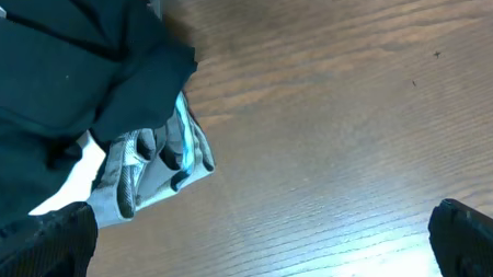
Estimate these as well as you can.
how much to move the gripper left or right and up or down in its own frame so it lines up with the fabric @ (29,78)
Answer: left 0.162 m / down 0.025 m
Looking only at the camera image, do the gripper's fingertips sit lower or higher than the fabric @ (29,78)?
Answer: lower
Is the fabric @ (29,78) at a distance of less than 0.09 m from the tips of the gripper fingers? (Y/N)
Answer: N
